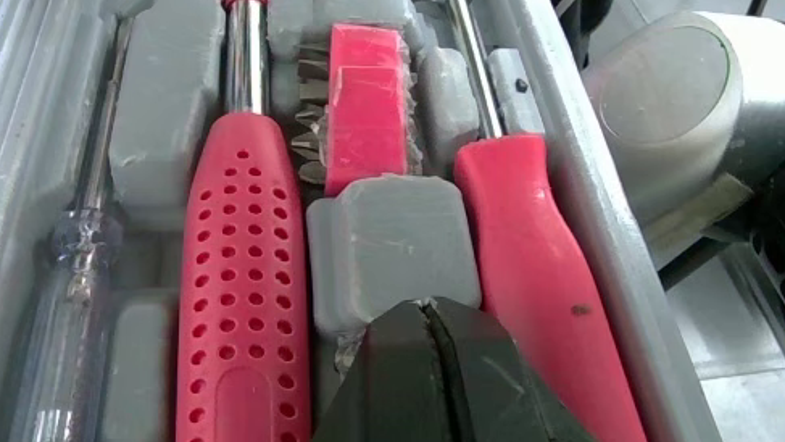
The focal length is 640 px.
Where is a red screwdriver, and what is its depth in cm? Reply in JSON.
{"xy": [542, 291], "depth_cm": 10.7}
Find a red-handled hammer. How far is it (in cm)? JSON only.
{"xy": [244, 291], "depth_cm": 10.4}
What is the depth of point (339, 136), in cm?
12.5
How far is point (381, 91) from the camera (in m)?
0.131
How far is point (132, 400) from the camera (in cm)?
9.3
